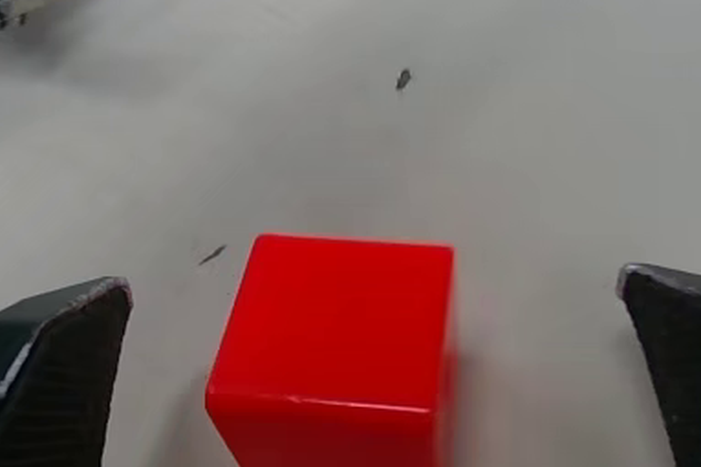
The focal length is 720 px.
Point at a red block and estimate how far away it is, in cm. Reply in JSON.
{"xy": [337, 365], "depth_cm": 9.0}
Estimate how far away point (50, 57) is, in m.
0.204
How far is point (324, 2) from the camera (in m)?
0.200
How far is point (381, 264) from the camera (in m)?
0.099
